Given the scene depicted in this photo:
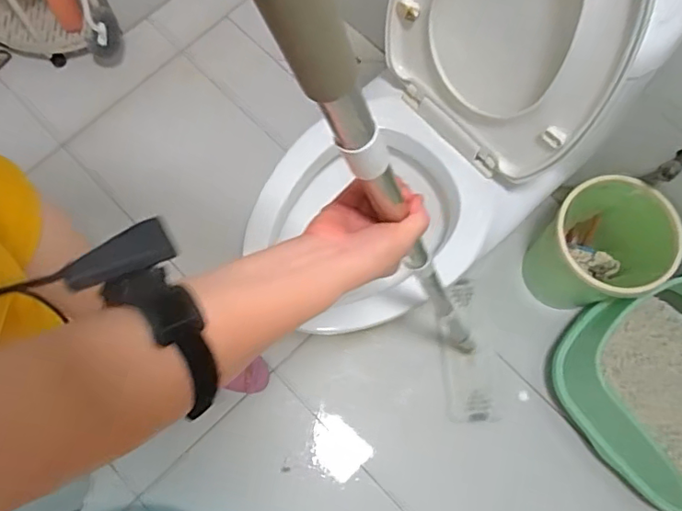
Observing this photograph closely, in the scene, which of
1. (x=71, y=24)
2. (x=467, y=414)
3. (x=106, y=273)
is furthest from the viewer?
(x=71, y=24)

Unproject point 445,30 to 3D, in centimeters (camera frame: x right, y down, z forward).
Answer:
(14.4, -31.4, 80.0)

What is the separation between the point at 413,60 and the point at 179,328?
69.0cm

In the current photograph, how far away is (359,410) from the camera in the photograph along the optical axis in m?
1.23

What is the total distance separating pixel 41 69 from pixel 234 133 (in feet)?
1.64

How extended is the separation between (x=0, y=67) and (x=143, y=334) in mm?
1284

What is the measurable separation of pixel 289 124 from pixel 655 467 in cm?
102.6

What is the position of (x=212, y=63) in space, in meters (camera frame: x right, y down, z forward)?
(-0.327, -0.477, 1.370)

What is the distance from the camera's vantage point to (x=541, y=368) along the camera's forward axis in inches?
45.27

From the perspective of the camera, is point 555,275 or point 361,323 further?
point 555,275

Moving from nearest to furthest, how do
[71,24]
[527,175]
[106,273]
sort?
1. [106,273]
2. [527,175]
3. [71,24]

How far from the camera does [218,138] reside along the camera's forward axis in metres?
1.30

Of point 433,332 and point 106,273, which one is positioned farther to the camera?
point 433,332

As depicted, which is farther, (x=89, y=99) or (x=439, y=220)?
(x=89, y=99)

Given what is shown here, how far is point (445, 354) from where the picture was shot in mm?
1157

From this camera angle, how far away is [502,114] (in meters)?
0.79

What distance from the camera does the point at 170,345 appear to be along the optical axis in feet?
1.01

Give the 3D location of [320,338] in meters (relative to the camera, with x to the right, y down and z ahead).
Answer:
(-0.049, 0.196, 1.229)

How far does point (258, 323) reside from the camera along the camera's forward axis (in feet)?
1.15

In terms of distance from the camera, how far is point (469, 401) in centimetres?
112.8

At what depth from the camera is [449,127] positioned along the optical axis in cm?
90.5

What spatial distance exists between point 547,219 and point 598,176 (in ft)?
0.60

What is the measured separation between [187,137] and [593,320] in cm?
100.0
